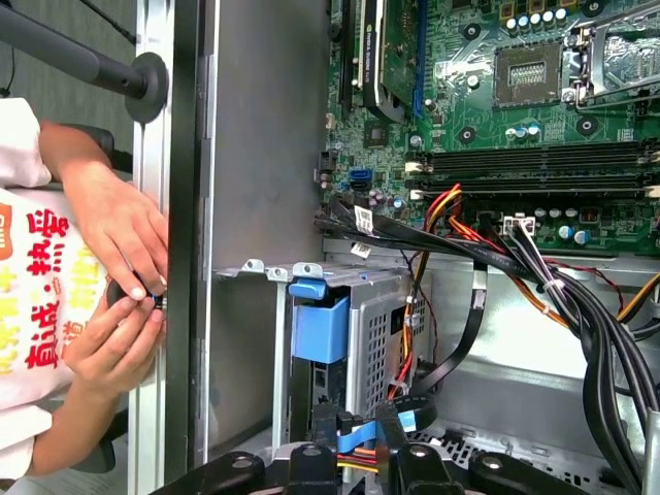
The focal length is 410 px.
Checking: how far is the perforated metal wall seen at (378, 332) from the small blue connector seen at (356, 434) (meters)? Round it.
0.09
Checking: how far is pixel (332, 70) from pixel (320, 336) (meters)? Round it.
0.25
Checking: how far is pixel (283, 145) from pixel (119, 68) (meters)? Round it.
0.28
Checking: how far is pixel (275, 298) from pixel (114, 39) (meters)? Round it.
1.90
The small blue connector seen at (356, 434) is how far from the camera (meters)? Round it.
0.15
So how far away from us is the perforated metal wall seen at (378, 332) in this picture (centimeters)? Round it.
23
